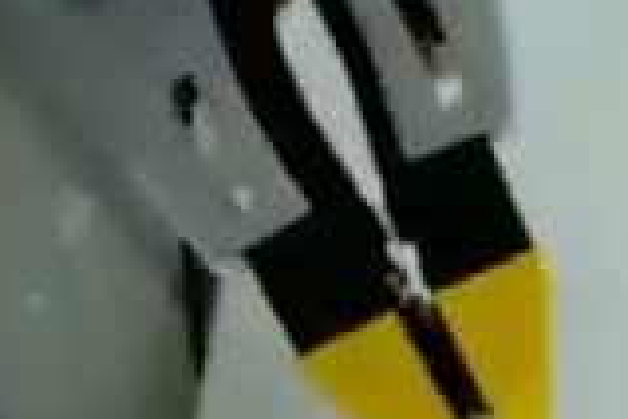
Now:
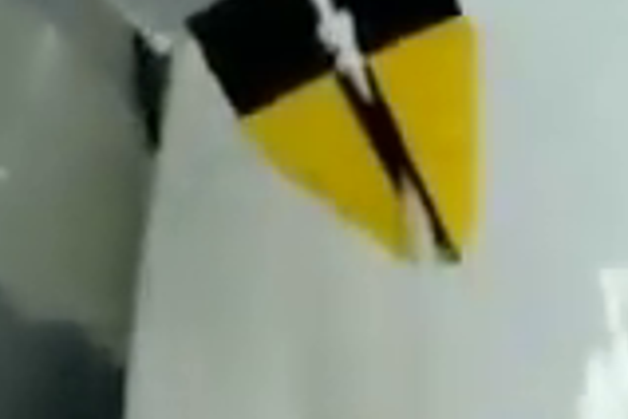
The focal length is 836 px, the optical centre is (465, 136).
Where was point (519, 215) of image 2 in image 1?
out of view
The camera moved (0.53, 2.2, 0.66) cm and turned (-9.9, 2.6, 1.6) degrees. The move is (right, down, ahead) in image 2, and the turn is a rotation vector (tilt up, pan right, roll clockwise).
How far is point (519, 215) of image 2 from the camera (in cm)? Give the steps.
Same point in image 1: out of view, so can't triangulate
Estimated depth ~ 25.3 cm
